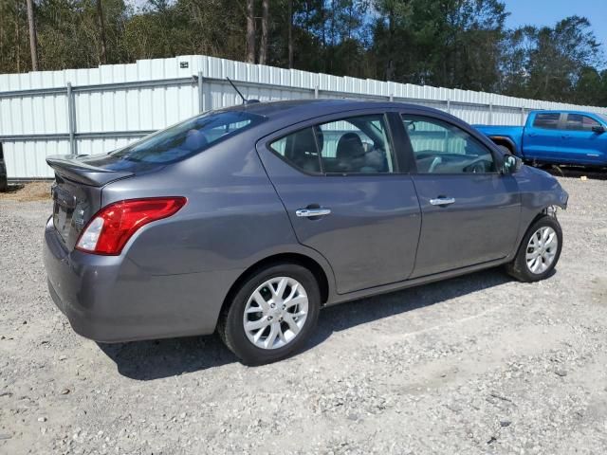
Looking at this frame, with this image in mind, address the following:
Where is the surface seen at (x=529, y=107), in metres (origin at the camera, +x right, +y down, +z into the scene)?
(9.16, -4.86, 22.58)

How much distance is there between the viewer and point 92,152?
12.2 metres

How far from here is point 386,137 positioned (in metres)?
4.10

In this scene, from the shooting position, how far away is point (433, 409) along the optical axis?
3.11m

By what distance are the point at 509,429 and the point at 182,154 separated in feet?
7.85

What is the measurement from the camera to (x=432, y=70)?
135 ft

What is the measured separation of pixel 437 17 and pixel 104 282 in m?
40.3

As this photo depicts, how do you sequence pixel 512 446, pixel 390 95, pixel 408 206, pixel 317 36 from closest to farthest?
pixel 512 446
pixel 408 206
pixel 390 95
pixel 317 36

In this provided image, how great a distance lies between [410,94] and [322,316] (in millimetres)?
11673

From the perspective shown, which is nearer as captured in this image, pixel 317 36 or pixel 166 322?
pixel 166 322

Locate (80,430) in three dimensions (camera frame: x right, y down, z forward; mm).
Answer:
(-1150, 1047, 2871)

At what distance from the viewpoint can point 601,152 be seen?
558 inches

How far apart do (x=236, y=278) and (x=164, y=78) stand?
27.5 feet

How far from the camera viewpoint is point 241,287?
335 centimetres

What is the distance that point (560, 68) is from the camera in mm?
54062

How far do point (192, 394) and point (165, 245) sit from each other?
905 millimetres

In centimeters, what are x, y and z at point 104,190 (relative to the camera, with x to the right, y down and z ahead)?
(-107, -20, 302)

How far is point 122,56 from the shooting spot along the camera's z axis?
102 ft

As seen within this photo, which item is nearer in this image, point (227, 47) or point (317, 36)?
point (227, 47)

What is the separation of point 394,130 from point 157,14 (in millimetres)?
28902

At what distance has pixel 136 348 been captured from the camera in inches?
151

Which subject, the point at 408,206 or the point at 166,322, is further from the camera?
the point at 408,206

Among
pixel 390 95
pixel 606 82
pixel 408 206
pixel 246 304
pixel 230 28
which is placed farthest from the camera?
pixel 606 82
